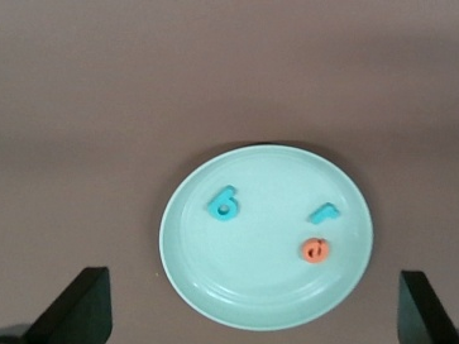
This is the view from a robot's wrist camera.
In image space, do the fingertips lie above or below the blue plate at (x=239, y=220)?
below
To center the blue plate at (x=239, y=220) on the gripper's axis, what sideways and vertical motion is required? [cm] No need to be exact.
left by 4, then down by 9
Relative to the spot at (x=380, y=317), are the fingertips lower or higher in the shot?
higher
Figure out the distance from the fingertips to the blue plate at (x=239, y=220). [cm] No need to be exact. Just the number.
31
